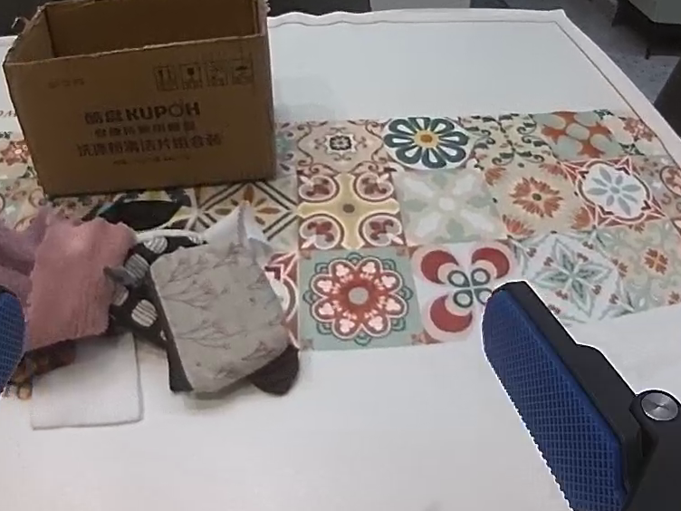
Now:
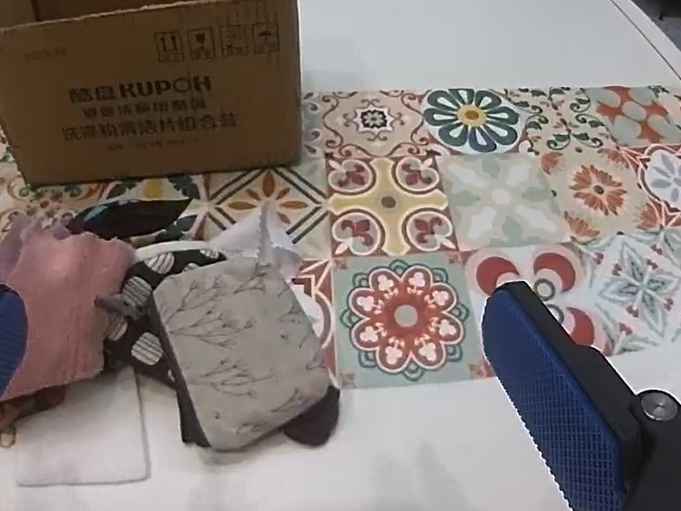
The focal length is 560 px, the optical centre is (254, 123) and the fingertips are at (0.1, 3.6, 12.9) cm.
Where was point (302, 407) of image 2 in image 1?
[266, 358]
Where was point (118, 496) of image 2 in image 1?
[115, 435]
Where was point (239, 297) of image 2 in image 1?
[218, 270]
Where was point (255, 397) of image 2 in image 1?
[229, 348]
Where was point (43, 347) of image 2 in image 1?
[59, 306]
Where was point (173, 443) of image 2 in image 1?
[162, 392]
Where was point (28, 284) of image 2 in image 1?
[51, 255]
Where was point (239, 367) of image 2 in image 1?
[216, 325]
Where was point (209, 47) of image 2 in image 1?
[197, 79]
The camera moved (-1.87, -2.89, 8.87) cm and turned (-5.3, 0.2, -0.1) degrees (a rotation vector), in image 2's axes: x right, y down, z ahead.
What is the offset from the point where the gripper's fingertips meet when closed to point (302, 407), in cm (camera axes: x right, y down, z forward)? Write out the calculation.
In image 1: (266, 358)
Lens distortion: too large to triangulate
Depth ~ 26.7 cm
Right of the camera ~ 2.5 cm
Down from the camera ~ 14.9 cm
From the fingertips = (right, down, depth) - fingertips = (2.5, 14.9, 26.7) - (0.1, 3.6, 12.9) = (2.4, 11.3, 13.8) cm
Is that point where the fingertips would close? no
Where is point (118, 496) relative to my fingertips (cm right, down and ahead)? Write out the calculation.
In image 1: (115, 435)
Lens distortion: too large to triangulate
Depth ~ 25.3 cm
Right of the camera ~ -7.5 cm
Down from the camera ~ 20.6 cm
From the fingertips = (right, down, depth) - fingertips = (-7.5, 20.6, 25.3) - (0.1, 3.6, 12.9) = (-7.6, 17.0, 12.4) cm
Is that point where the fingertips would close? no
